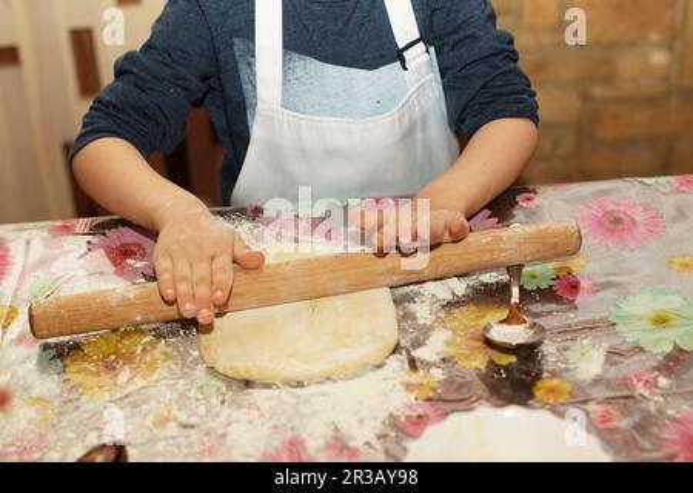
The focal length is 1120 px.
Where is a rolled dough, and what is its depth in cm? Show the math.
Position in the image: (304, 338)
Edges: (200, 352), (396, 324)
Apparent size = √((396 - 200)² + (352 - 324)²) = 198 px
Physical size ≈ 15.1 cm
Depth = focal length × physical size / apparent size = 1120 × 15.1 / 198 = 85.4 cm
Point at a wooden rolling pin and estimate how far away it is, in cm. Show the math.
Position in the image: (311, 281)
Edges: (30, 322), (579, 239)
Apparent size = √((579 - 30)² + (322 - 239)²) = 555 px
Physical size ≈ 44.5 cm
Depth = focal length × physical size / apparent size = 1120 × 44.5 / 555 = 89.8 cm
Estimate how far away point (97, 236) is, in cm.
103.8
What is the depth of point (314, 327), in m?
0.87
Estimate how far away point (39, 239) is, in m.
1.04
